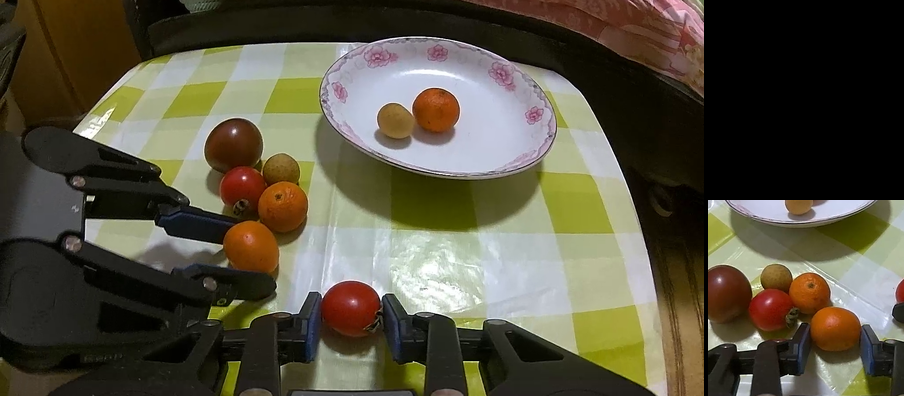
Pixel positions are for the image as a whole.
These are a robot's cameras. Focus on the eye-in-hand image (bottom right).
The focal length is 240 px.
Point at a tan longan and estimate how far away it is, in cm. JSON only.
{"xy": [799, 202], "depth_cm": 22.0}
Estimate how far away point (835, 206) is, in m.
0.246
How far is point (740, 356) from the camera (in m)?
0.097
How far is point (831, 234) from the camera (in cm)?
23.1
